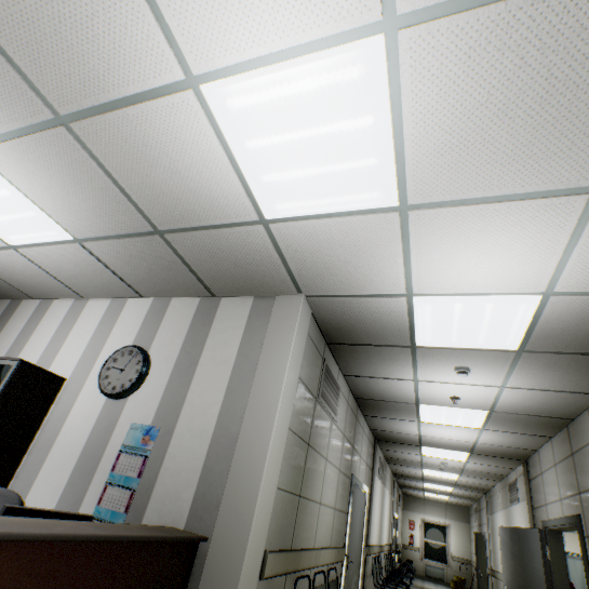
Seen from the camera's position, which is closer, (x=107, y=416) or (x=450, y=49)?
(x=450, y=49)

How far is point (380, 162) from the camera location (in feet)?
6.70

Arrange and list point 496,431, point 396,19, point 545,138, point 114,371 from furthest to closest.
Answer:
point 496,431 → point 114,371 → point 545,138 → point 396,19

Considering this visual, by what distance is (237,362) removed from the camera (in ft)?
10.5

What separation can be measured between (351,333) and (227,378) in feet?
4.84

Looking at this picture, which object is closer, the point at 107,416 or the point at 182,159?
the point at 182,159

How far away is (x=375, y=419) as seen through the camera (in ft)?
21.5

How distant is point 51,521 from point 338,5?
267cm

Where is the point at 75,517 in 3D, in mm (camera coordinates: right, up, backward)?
(-1354, -1377, -2041)

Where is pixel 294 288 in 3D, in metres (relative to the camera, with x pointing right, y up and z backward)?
(0.00, 0.05, -3.30)

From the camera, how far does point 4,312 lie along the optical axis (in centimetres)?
490

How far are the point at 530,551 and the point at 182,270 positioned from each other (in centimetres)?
733

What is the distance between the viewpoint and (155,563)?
1.98 meters

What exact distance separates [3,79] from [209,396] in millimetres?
2567

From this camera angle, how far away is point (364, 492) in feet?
21.6

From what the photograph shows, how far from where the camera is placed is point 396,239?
2.52 metres

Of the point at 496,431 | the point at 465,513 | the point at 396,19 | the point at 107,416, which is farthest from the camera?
the point at 465,513

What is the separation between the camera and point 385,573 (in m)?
9.93

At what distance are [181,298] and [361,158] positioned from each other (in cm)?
266

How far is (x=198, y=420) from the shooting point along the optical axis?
2.97 meters

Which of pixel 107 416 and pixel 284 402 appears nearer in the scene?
pixel 284 402

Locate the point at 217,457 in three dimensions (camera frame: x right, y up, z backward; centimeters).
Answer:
(-62, -133, -272)

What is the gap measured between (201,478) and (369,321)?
2.10m
